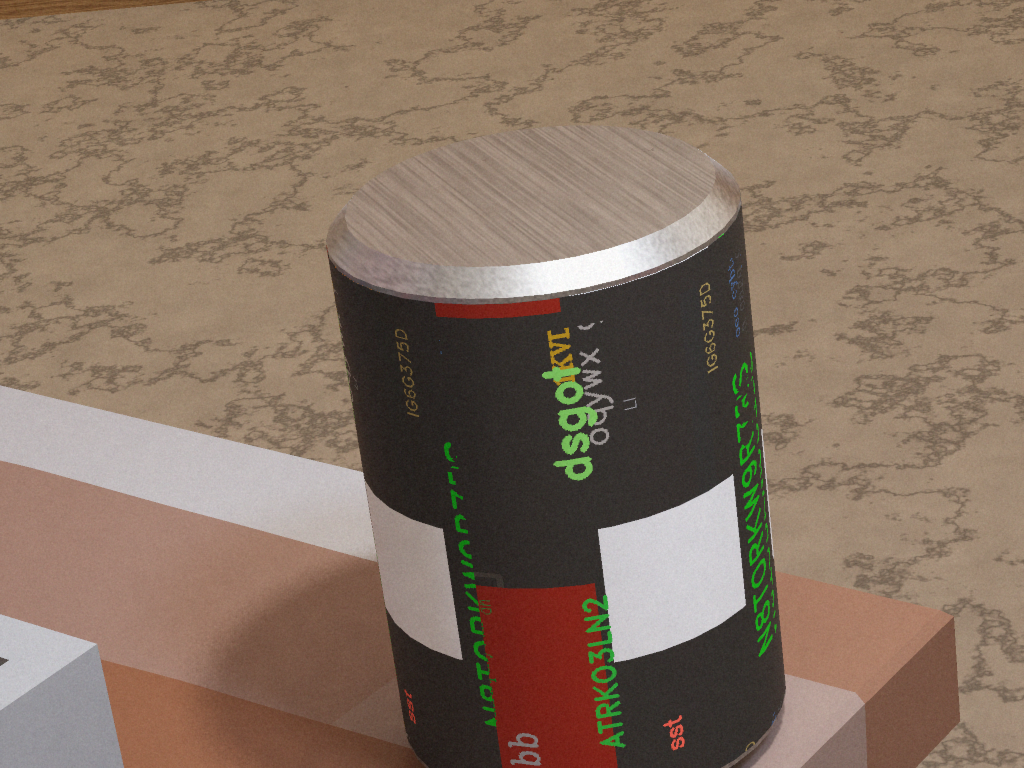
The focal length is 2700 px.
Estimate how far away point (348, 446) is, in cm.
250.5
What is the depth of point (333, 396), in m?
2.61
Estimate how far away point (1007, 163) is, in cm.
294.0
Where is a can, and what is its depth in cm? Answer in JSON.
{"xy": [564, 450], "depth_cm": 45.8}
